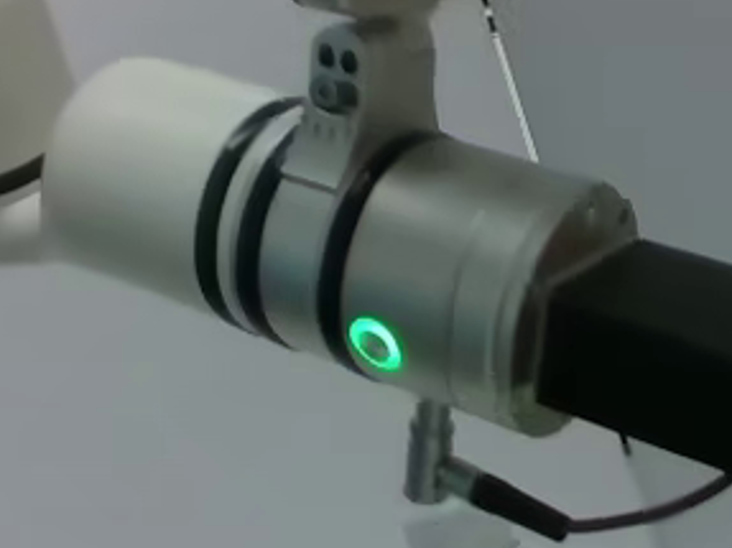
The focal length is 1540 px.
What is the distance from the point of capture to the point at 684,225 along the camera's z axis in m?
0.845

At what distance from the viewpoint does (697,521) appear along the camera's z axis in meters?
0.910

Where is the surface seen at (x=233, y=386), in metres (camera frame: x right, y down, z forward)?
(-0.076, 0.065, 0.891)

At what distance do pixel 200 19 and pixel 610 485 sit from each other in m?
0.377

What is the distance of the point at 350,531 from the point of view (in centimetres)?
90.1

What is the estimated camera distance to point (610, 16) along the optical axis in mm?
856

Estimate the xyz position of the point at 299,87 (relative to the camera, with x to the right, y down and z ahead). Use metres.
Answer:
(-0.039, -0.111, 0.925)

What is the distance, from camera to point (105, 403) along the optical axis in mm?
868

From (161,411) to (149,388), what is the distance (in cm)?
1.5

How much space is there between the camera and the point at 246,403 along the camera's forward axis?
35.09 inches

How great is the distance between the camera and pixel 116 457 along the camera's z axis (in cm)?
86.7

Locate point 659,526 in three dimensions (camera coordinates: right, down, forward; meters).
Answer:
(0.183, 0.158, 0.950)

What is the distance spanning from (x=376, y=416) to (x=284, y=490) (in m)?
0.070

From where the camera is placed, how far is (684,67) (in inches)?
31.85

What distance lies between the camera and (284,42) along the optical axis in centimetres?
92.4
